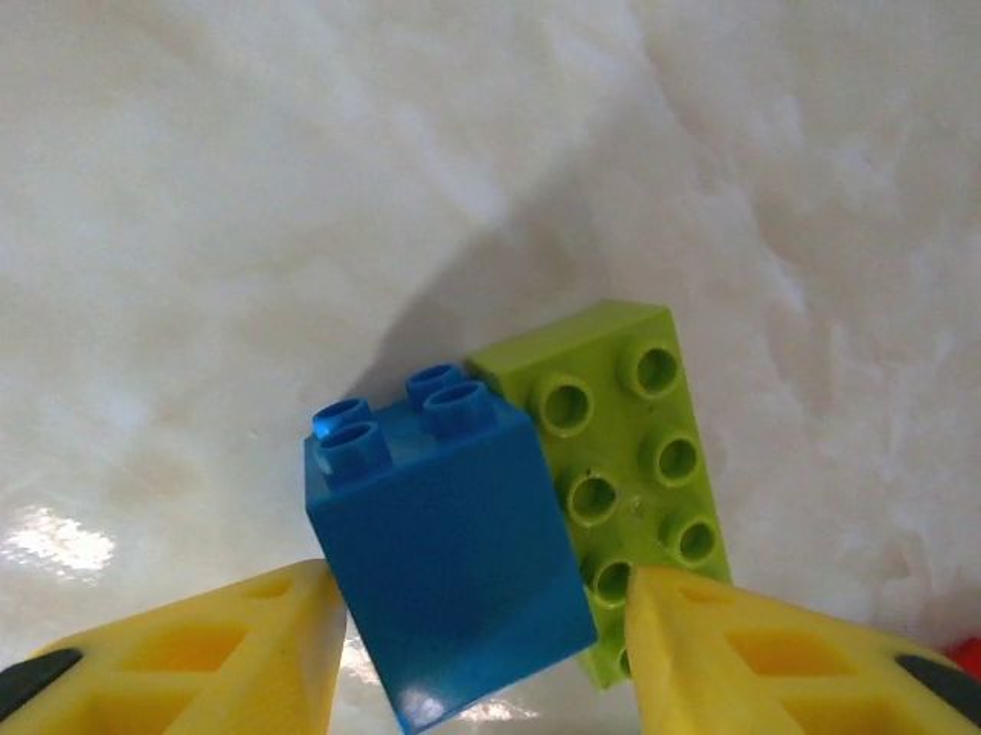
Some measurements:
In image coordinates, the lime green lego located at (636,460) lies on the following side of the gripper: right.
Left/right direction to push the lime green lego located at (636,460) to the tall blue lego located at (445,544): left.
